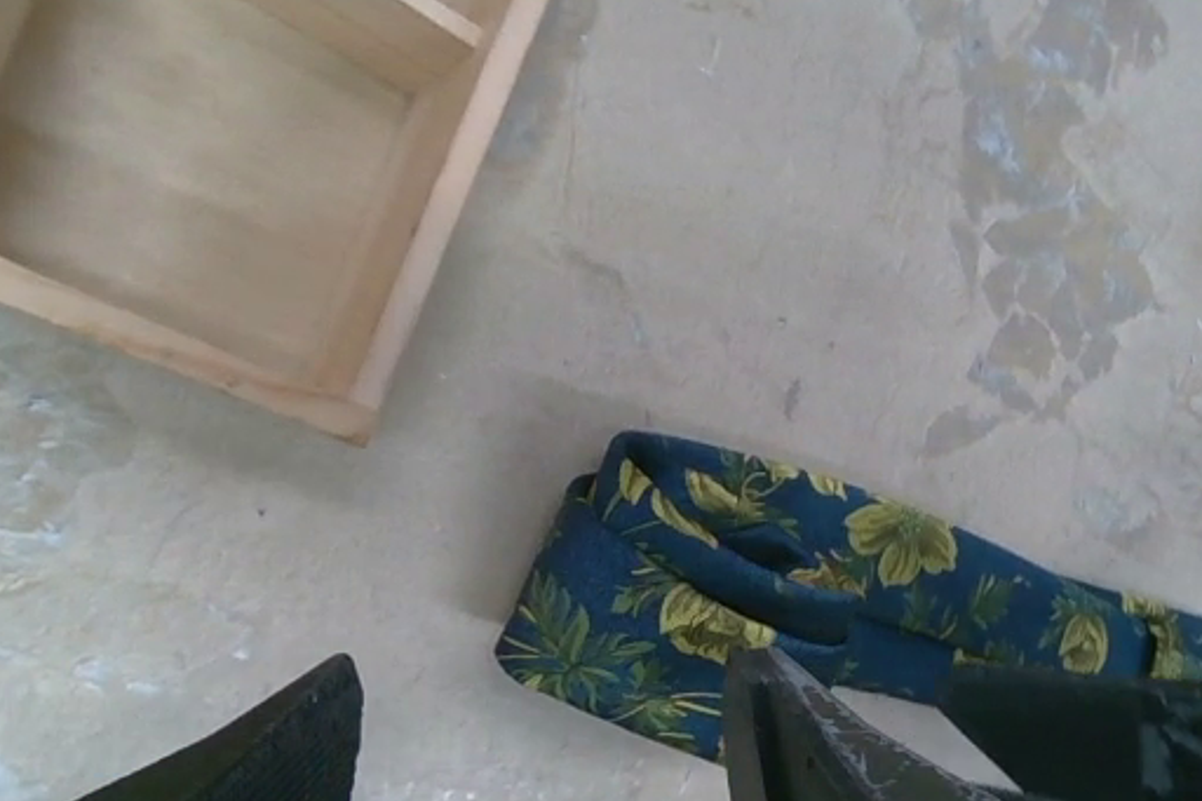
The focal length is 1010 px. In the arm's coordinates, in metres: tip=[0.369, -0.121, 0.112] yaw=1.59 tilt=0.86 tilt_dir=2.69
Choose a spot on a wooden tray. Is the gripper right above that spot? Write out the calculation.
Wooden tray: at (144, 125)
Going straight down, the gripper lands at: (378, 574)
Offset right in the picture ≈ -0.047 m
Offset up in the picture ≈ 0.095 m
Picture right, in the arm's axes = (cos(yaw), sin(yaw)) = (cos(1.59), sin(1.59)) = (-0.019, 1.000)
Picture up, in the arm's axes = (-sin(yaw), cos(yaw)) = (-1.000, -0.019)
Move = offset right × picture right + offset up × picture up = -0.047 × (-0.019, 1.000) + 0.095 × (-1.000, -0.019) = (-0.094, -0.049) m
Target = tip + move = (0.369, -0.121) + (-0.094, -0.049) = (0.275, -0.170) m
Distance to move = √((-0.094)² + (-0.049)²) = 0.106 m
Lined up (within 0.02 m)? 0.106 ≥ 0.02, so no
